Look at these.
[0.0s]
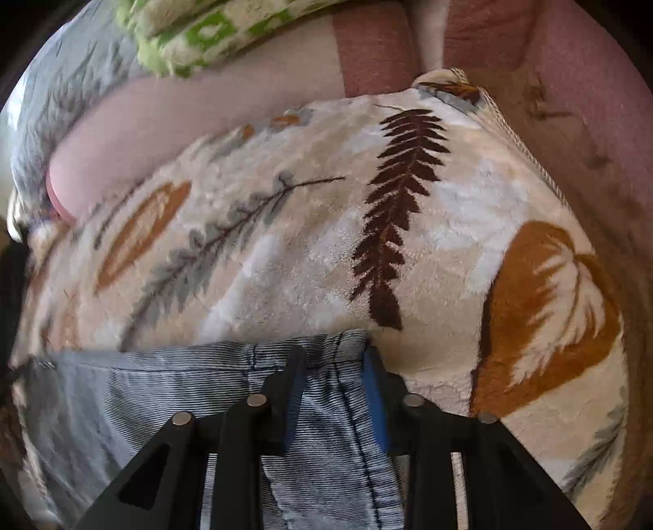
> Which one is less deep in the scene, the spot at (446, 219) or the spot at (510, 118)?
The spot at (446, 219).
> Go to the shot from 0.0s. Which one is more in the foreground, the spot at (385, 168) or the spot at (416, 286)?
The spot at (416, 286).
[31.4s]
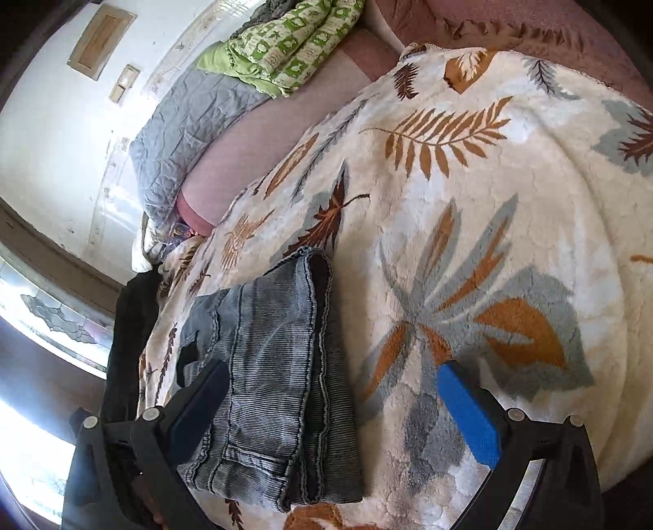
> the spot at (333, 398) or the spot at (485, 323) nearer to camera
The spot at (485, 323).
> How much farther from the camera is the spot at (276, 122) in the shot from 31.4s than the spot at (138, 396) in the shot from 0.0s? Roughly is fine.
39 centimetres.
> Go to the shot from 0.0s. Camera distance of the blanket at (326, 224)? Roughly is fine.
Approximately 16 centimetres.
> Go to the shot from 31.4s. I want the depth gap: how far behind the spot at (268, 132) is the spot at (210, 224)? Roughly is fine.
Approximately 18 centimetres.
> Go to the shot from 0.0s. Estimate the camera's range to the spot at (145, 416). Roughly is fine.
Approximately 11 centimetres.
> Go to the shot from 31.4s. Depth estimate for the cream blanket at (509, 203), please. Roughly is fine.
Approximately 12 centimetres.
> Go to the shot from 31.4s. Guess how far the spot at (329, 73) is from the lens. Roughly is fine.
Approximately 41 centimetres.
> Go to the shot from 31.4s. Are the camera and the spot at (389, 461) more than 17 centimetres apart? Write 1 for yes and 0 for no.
0
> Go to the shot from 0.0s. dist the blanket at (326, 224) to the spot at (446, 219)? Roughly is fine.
Approximately 8 centimetres.
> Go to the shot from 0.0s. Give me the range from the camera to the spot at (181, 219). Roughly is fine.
Approximately 20 centimetres.
